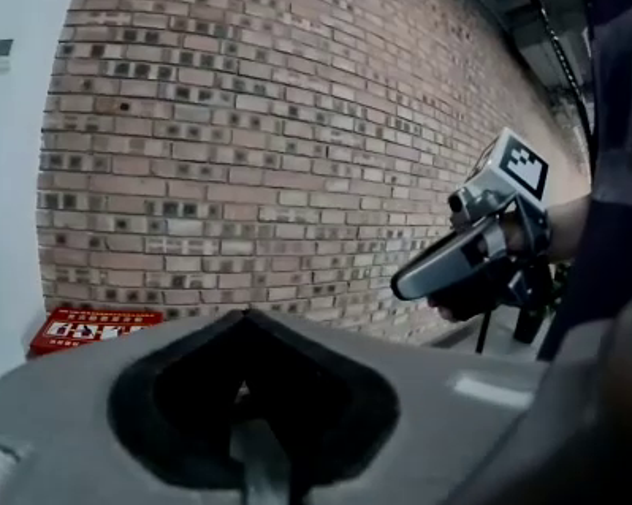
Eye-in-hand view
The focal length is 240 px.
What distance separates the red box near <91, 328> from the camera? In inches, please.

That's 19.7 inches.

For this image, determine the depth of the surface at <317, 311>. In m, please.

Somewhere near 1.045 metres.

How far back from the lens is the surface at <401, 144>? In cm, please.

About 104.7 centimetres.

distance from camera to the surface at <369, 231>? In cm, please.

Close to 106.8 centimetres.

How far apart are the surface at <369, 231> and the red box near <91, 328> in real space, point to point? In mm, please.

Estimated: 1078 millimetres.

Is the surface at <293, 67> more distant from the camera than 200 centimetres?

Nope.

